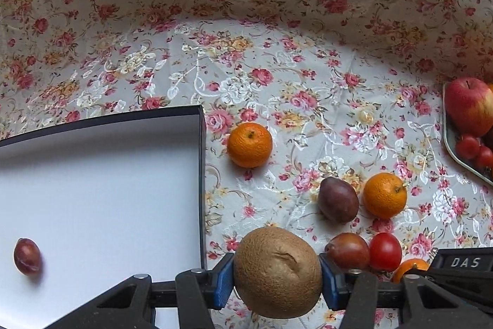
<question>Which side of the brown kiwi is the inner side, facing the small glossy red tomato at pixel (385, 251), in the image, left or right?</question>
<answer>Right.</answer>
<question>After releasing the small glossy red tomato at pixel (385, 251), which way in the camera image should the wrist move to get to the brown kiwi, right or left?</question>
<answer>Left.</answer>
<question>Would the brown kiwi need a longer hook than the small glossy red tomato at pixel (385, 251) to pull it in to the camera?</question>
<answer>No.</answer>
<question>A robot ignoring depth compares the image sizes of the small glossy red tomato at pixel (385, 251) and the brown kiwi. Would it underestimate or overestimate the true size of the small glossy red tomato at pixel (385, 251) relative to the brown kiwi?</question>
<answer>Underestimate.</answer>
